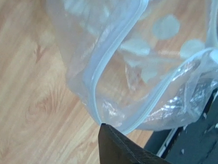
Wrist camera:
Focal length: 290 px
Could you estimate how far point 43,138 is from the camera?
0.377 m
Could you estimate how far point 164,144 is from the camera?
0.459 m
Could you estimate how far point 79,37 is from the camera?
0.366 m
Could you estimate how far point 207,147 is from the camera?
0.482 m
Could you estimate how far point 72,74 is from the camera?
0.361 m
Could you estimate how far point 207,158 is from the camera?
0.482 m
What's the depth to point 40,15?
0.363 m
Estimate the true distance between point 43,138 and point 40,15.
0.161 m
